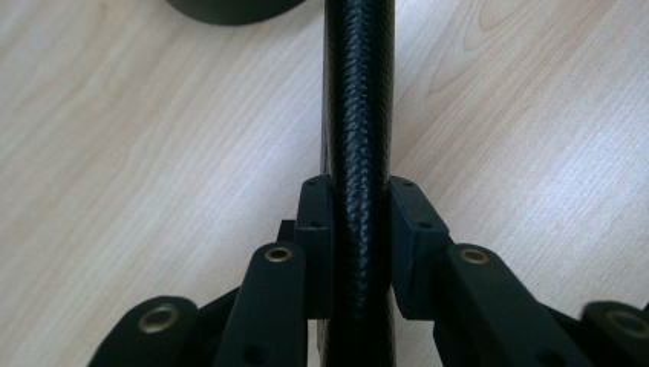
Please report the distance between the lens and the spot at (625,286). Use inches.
It's roughly 6.1 inches from the lens.
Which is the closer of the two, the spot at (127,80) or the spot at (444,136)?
The closer one is the spot at (444,136).
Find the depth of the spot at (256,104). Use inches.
Its depth is about 7.9 inches.
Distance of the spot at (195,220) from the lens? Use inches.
The depth is 7.8 inches.
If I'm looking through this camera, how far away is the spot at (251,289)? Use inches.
The spot at (251,289) sits about 2.4 inches away.
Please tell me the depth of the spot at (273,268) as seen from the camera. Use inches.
About 2.7 inches.
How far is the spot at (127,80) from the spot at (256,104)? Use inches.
~3.7 inches
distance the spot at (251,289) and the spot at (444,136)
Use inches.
Around 5.8 inches, point to point.
